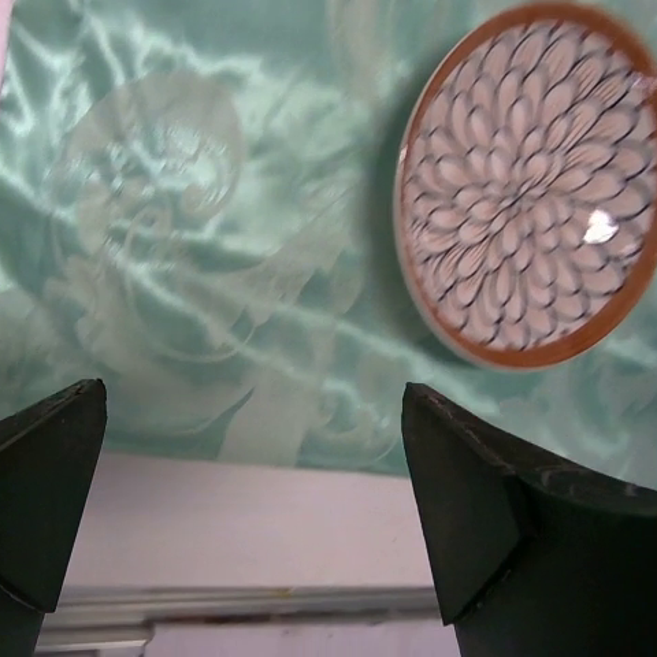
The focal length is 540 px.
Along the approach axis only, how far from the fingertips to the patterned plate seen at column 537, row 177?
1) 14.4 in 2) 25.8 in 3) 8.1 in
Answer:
3
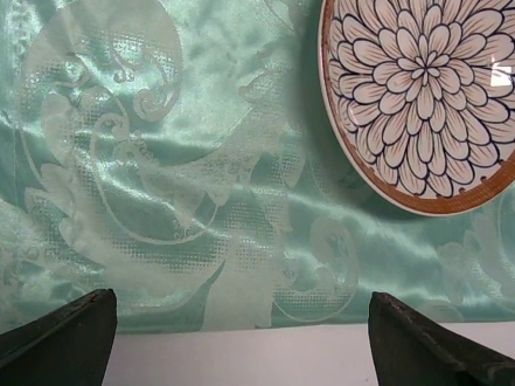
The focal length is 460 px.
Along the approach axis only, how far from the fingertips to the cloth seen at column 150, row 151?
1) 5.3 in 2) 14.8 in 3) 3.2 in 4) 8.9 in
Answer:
1
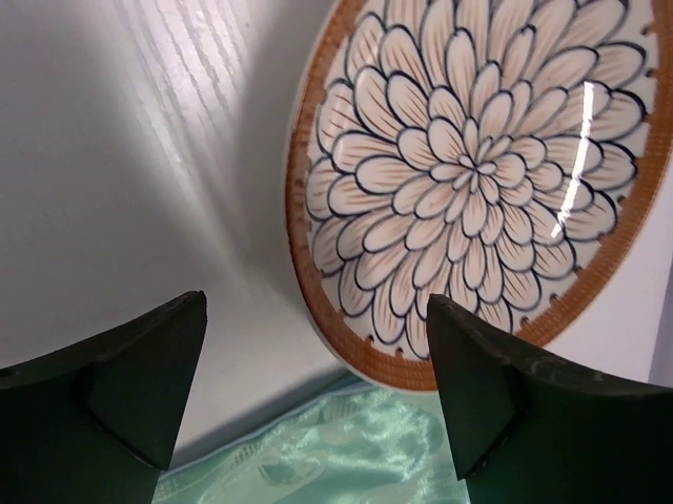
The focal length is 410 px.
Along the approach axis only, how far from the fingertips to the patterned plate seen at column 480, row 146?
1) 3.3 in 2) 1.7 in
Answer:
1
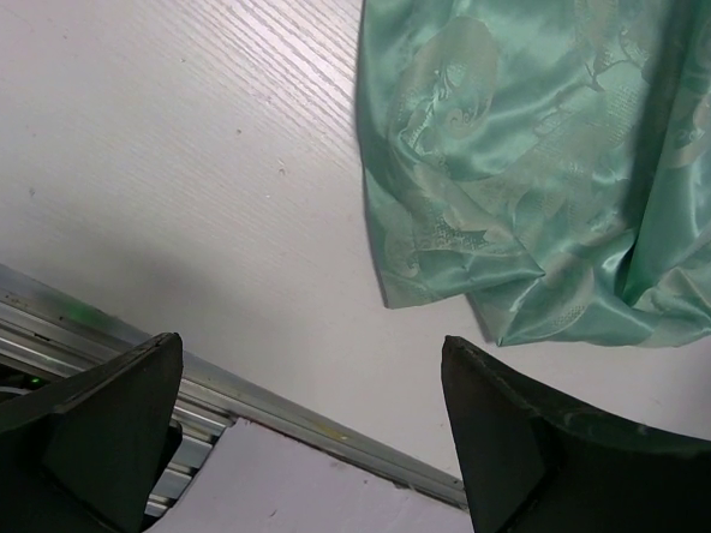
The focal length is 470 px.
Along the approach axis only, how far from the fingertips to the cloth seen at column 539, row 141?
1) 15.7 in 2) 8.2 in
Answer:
2
